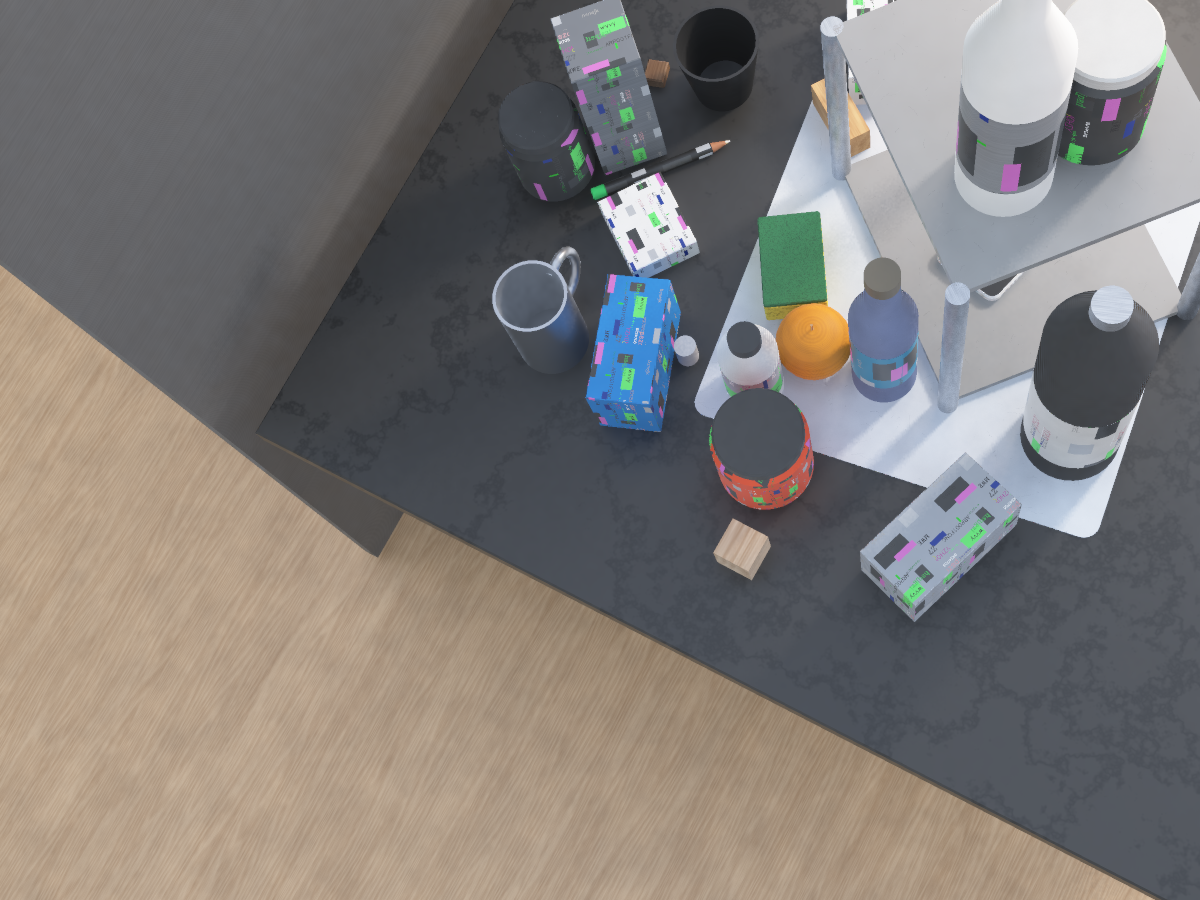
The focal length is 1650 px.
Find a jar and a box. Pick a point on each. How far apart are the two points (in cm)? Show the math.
Jar: at (546, 141), depth ≈ 154.8 cm
Box: at (940, 536), depth ≈ 141.6 cm
Difference across the image ≈ 49.9 cm
Depth difference = 154.8 - 141.6 = 13.2 cm
Straight-line distance = √(difference across the image² + depth difference²) = √(49.9² + 13.2²) = 51.6 cm
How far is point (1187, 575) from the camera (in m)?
1.443
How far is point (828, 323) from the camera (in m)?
1.500
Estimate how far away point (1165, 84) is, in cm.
129.7
